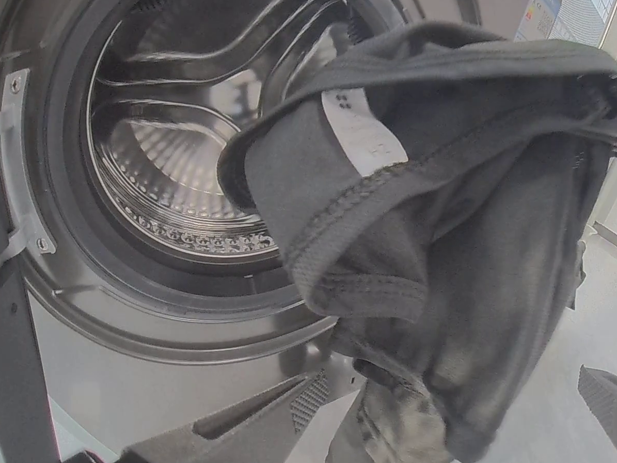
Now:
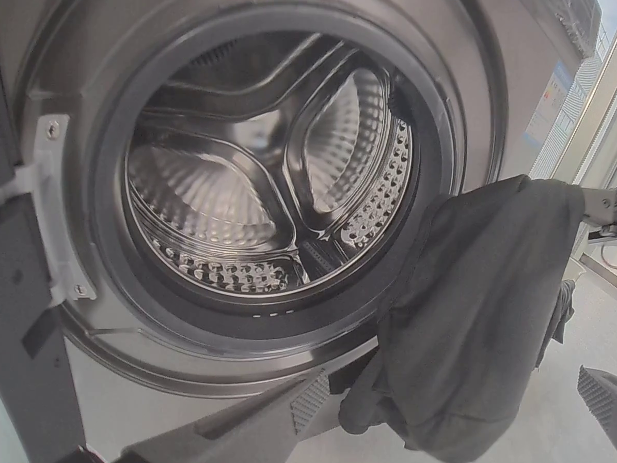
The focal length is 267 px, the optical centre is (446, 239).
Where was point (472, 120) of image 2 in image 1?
hidden
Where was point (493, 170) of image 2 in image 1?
hidden
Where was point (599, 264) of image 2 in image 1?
[613, 231]
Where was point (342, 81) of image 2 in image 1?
[316, 37]
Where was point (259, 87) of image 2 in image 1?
[232, 47]
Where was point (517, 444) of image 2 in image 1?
[528, 416]
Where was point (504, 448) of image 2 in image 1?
[514, 421]
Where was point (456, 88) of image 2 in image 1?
[416, 0]
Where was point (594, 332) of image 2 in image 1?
[608, 299]
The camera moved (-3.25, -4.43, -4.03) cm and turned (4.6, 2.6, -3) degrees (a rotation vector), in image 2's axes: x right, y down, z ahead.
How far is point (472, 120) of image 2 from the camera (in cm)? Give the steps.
In image 1: hidden, so can't triangulate
Depth by eye ≈ 26.4 cm
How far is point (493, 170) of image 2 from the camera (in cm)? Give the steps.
In image 1: hidden, so can't triangulate
Depth by eye ≈ 32.8 cm
